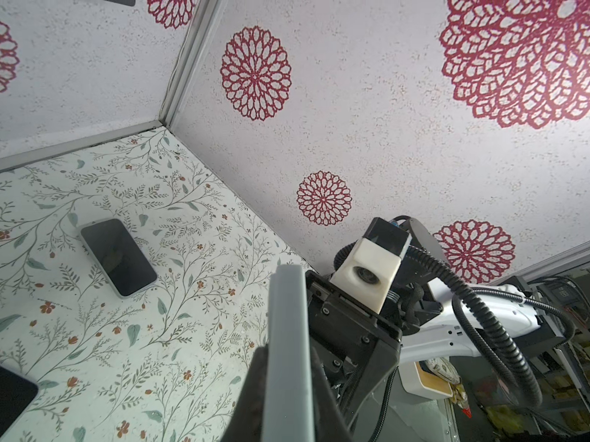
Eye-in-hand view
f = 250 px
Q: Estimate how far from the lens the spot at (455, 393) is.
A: 88.9 centimetres
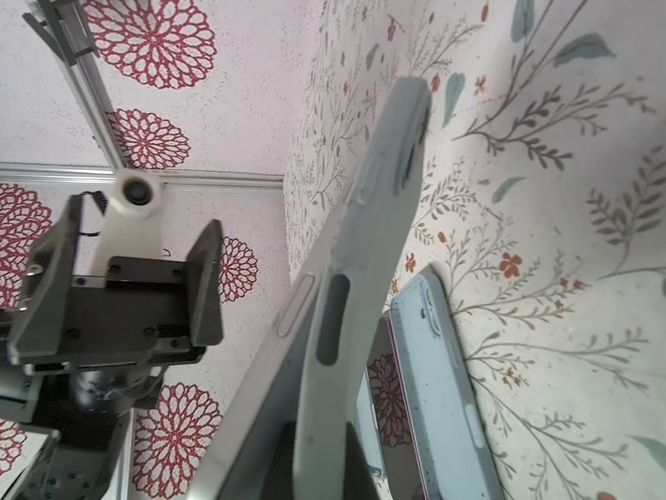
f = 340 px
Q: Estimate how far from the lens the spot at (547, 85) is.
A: 16.5 centimetres
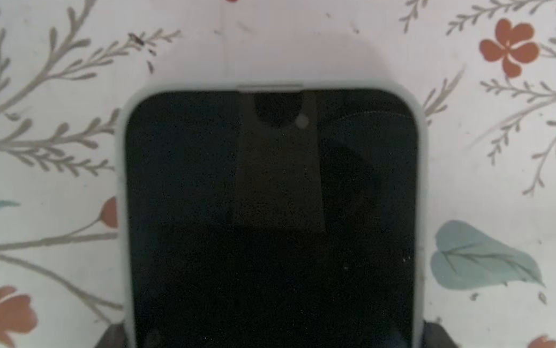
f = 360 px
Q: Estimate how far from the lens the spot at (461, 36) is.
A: 9.2 centimetres
